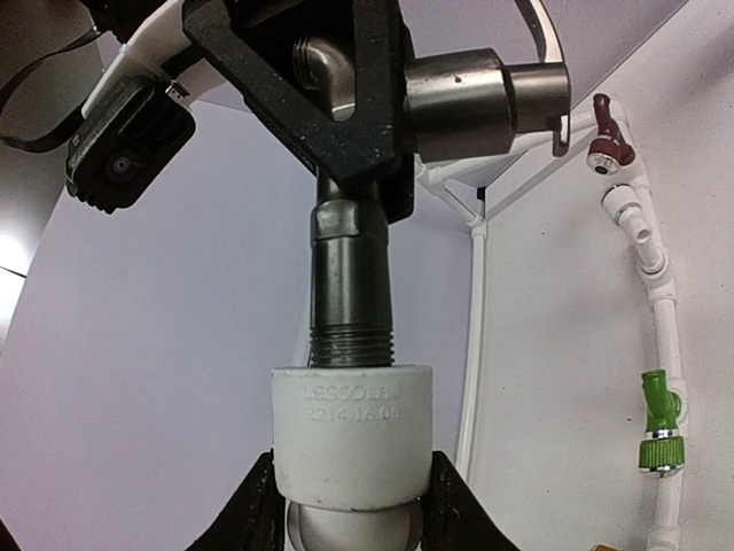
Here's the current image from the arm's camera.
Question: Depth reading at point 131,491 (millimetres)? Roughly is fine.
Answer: 536

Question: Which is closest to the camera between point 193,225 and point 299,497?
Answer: point 299,497

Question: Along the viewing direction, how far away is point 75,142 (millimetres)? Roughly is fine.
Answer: 115

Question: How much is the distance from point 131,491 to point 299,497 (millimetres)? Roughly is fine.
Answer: 697

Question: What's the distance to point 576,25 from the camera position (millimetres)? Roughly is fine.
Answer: 472

